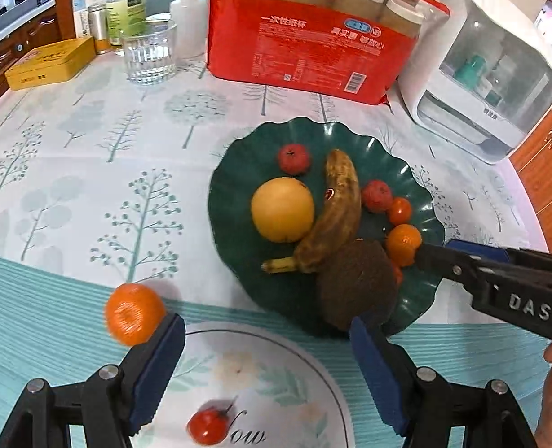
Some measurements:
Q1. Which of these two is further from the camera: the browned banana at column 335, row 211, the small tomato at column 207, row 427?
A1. browned banana

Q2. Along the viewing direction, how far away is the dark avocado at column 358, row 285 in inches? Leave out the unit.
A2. 6.7

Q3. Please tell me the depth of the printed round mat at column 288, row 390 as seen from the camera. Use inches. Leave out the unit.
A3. 7.2

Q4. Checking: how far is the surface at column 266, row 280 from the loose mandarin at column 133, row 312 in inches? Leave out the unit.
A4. 4.0

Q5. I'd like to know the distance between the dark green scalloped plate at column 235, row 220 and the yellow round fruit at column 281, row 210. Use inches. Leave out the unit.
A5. 1.8

